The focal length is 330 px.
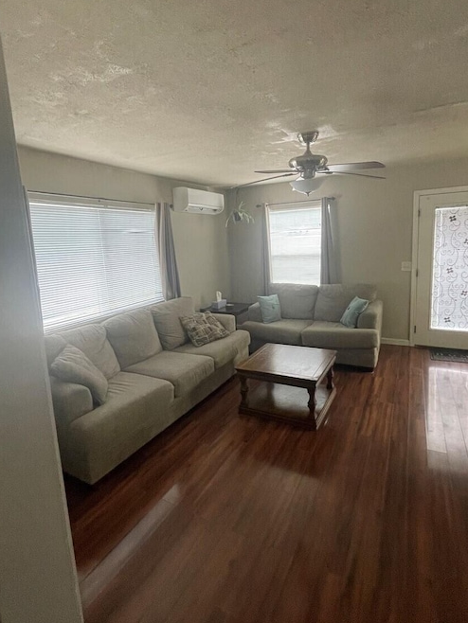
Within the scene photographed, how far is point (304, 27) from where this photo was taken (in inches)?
49.6

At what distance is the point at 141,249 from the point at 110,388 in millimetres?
1867

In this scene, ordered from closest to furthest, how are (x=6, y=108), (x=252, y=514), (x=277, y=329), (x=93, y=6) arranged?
(x=6, y=108), (x=93, y=6), (x=252, y=514), (x=277, y=329)

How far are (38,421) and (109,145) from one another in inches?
107

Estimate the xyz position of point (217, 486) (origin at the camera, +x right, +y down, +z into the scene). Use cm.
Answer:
(-11, 114, 227)

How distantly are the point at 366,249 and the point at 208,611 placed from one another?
14.1 ft

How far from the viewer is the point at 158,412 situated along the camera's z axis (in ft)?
8.83

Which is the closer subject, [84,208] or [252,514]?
[252,514]

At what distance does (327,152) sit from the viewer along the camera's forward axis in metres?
3.24

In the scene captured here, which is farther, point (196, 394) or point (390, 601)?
point (196, 394)

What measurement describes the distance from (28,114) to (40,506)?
228 cm

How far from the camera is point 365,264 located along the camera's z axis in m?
4.71

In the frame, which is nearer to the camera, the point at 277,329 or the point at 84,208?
the point at 84,208

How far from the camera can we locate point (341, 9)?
45.9 inches

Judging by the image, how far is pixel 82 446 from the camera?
2196mm

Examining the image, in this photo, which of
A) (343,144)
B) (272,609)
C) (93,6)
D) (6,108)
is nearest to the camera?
(6,108)

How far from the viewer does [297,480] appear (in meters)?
2.29

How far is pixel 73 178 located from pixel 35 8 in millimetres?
2199

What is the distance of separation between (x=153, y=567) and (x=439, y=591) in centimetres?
135

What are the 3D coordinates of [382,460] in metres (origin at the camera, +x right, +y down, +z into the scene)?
(1.05, 1.05, 2.43)

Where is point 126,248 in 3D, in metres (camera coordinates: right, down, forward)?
(-1.25, -0.75, 3.80)

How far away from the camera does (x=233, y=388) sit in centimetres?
376

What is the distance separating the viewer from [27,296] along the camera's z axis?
624mm
